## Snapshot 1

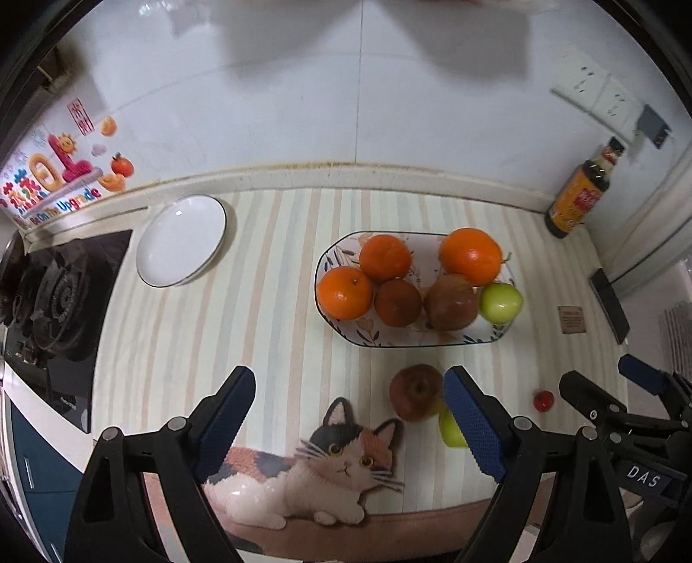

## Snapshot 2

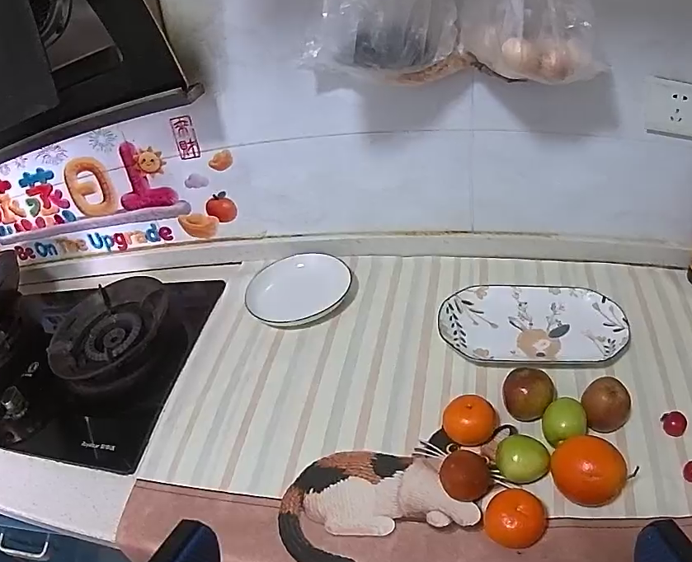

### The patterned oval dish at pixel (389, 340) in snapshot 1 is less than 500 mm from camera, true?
yes

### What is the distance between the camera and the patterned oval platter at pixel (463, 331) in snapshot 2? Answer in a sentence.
The scene depth at the patterned oval platter at pixel (463, 331) in snapshot 2 is 710 mm.

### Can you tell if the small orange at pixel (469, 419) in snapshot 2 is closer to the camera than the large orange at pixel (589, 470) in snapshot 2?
no

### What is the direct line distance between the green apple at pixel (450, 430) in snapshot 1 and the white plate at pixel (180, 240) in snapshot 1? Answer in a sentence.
The distance of the green apple at pixel (450, 430) in snapshot 1 from the white plate at pixel (180, 240) in snapshot 1 is about 468 mm.

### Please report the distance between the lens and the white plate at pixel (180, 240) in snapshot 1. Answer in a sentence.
The camera's distance to the white plate at pixel (180, 240) in snapshot 1 comes out to 372 mm.

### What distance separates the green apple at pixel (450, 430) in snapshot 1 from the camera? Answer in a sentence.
Along the camera's viewing axis, the green apple at pixel (450, 430) in snapshot 1 is 237 mm out.

